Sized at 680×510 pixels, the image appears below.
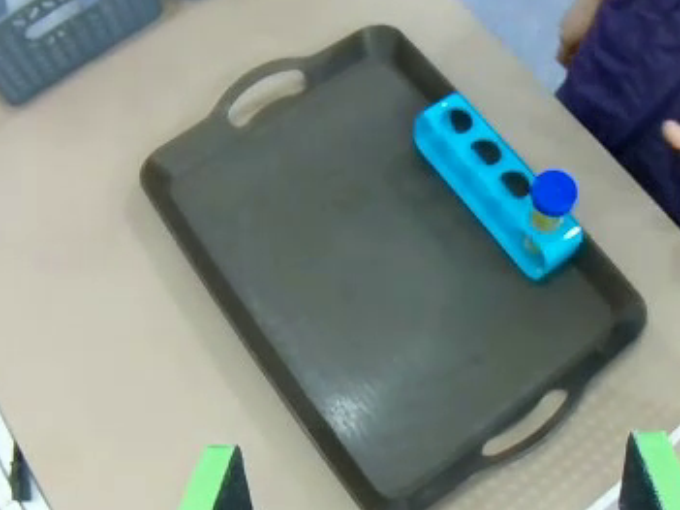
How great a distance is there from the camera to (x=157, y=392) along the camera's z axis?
574 millimetres

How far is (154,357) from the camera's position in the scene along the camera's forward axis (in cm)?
58.5

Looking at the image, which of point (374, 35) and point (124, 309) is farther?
point (374, 35)

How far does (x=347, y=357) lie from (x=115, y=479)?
8.75 inches

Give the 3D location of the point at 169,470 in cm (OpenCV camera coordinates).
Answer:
(-14.3, 17.5, 54.9)

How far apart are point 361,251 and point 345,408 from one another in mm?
135

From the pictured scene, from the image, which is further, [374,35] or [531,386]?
[374,35]

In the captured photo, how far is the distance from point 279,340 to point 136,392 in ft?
0.433

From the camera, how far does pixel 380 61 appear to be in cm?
67.8

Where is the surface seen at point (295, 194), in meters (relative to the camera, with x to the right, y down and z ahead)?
(-0.040, -0.054, 0.628)

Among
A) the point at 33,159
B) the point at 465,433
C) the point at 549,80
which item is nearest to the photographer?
the point at 465,433

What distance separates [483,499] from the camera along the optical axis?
0.524 m

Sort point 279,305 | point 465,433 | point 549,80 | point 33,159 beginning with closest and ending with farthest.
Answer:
point 465,433, point 279,305, point 33,159, point 549,80

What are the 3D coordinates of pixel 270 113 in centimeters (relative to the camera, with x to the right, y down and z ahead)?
(-6.8, -13.5, 66.3)

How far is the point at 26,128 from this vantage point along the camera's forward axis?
26.97 inches

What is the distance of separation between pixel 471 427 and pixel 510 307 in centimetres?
10.7

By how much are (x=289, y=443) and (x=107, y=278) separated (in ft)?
0.729

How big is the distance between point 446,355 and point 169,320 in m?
0.238

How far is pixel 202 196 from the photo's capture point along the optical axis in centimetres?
63.5

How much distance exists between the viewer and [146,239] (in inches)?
24.68

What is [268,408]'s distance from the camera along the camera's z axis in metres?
0.563

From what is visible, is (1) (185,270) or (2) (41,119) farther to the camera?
(2) (41,119)

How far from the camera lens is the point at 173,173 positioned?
2.108 feet
